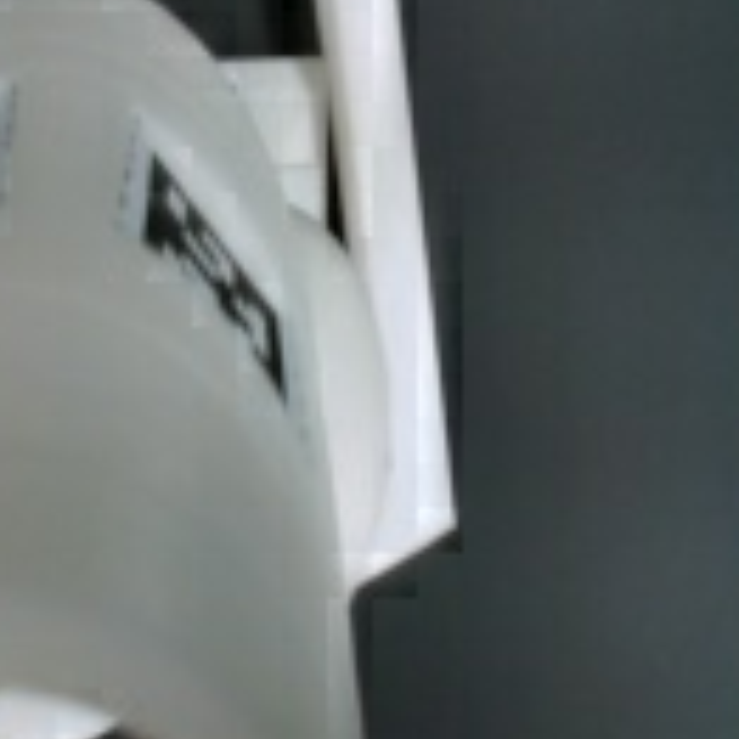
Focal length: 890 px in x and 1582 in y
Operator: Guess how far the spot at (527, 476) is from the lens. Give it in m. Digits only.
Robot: 0.363
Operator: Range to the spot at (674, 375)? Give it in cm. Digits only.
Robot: 37.6
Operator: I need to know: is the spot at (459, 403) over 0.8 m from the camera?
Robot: no
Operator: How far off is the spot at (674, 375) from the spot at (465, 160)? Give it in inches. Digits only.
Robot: 4.1
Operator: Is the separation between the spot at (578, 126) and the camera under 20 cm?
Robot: no
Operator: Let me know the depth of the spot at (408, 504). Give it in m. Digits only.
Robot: 0.320
